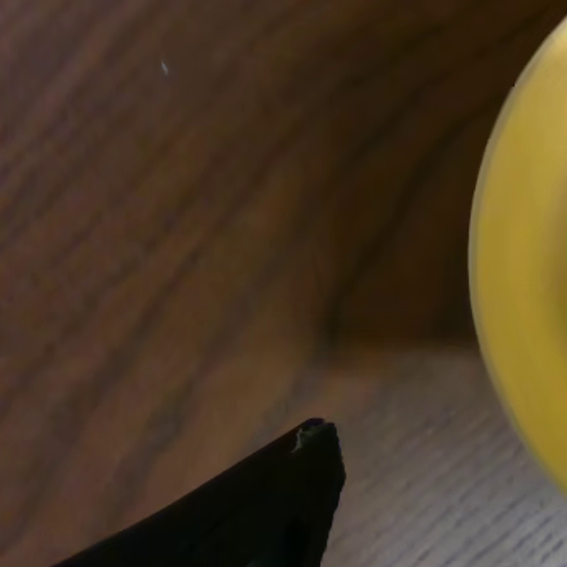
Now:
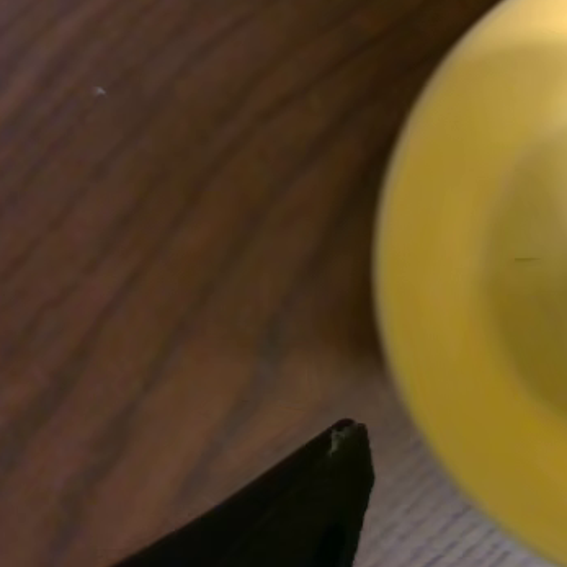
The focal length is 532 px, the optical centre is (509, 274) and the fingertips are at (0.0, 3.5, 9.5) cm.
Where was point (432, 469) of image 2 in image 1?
[491, 457]
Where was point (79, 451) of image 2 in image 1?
[139, 428]
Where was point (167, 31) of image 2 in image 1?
[234, 8]
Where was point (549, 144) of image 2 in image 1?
out of view
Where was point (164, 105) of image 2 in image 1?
[230, 82]
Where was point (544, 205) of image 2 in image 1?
out of view
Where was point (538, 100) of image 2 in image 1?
out of view
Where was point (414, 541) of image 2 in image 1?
[468, 528]
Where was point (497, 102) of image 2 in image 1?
out of view
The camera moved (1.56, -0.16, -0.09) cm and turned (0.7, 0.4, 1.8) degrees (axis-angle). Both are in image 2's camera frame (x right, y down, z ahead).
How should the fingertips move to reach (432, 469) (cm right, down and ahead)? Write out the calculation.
Match in image 1: (491, 457)
Lens distortion: small
Without the rotation = (491, 457) rotated by (-0.7, -0.4, -1.8) degrees = (493, 465)
Parallax in x = 493 − 432 = 61 px
Pixels from centre = 493 − 509 = -16 px
Depth = (focal length × move right − pixels from centre × move ahead) / parallax = (532 × 1.56 − (-16) × (-0.09)) / 61 = (829.92 − 1.44) / 61 = 828.48 / 61 = 13.6 cm
Right of the camera = (x − centre x) × depth / focal length = (432 − 509) × 13.6 / 532 = -2.0 cm
Down from the camera = (y − centre y) × depth / focal length = (469 − 274) × 13.6 / 532 = 5.0 cm
From the fingertips = (right, down, depth) − fingertips = (-2.0, 5.0, 13.6) − (0.0, 3.5, 9.5) = (-2.0, 1.5, 4.1) cm
Between the fingers? no
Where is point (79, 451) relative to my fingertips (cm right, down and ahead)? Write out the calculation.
Match in image 1: (139, 428)
Lens distortion: small
Without the rotation = (139, 428) rotated by (-0.7, -0.4, -1.8) degrees = (137, 448)
Parallax in x = 137 − 79 = 58 px
Pixels from centre = 137 − 509 = -372 px
Depth = (focal length × move right − pixels from centre × move ahead) / parallax = (532 × 1.56 − (-372) × (-0.09)) / 58 = (829.92 − 33.48) / 58 = 796.44 / 58 = 13.7 cm
Right of the camera = (x − centre x) × depth / focal length = (79 − 509) × 13.7 / 532 = -11.1 cm
Down from the camera = (y − centre y) × depth / focal length = (451 − 274) × 13.7 / 532 = 4.6 cm
From the fingertips = (right, down, depth) − fingertips = (-11.1, 4.6, 13.7) − (0.0, 3.5, 9.5) = (-11.1, 1.1, 4.2) cm
Between the fingers? no
